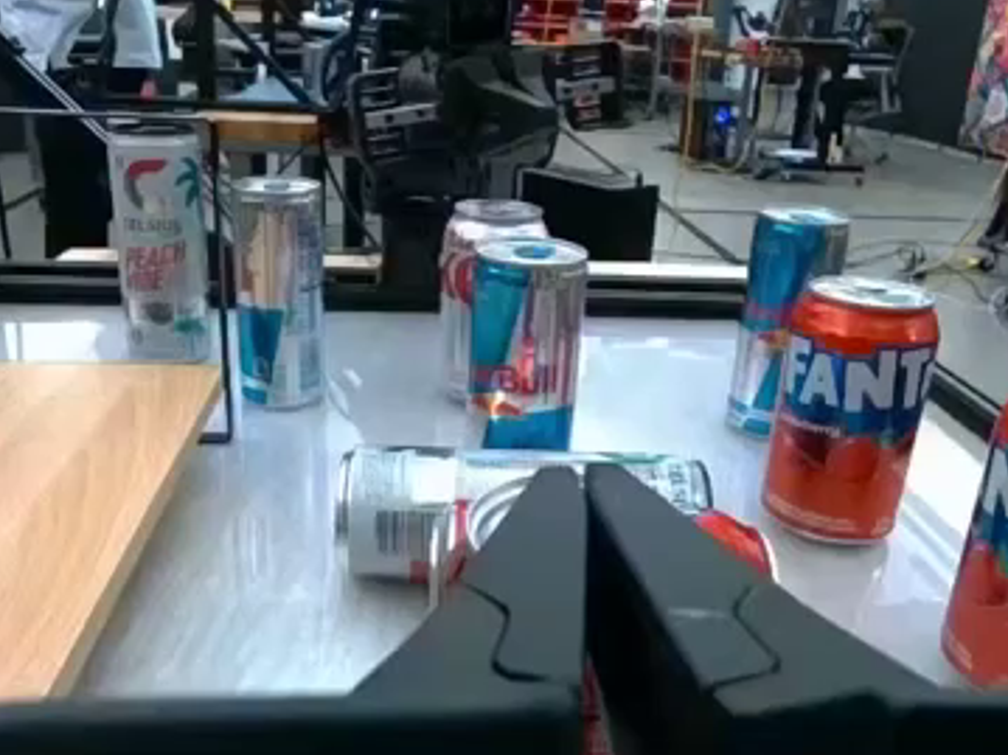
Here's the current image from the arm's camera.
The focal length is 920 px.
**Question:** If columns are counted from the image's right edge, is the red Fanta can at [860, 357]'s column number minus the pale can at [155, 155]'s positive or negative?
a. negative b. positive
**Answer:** a.

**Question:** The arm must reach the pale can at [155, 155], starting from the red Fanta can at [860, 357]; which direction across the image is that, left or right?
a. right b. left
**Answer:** b.

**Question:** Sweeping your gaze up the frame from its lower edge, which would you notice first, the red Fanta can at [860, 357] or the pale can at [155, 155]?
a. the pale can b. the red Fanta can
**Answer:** b.

